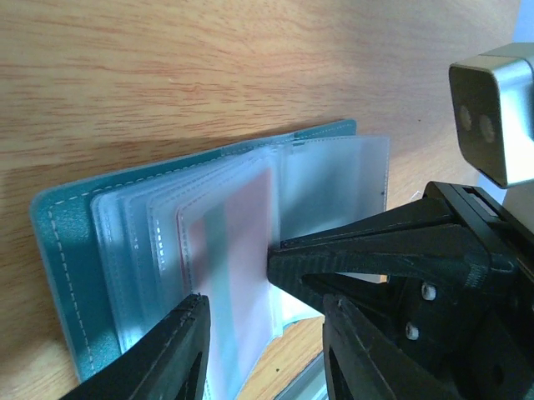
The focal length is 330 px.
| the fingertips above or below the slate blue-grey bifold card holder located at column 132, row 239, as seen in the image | below |
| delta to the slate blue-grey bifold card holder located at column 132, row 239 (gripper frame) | 0.04 meters to the left; 0.02 meters up; 0.00 meters forward |
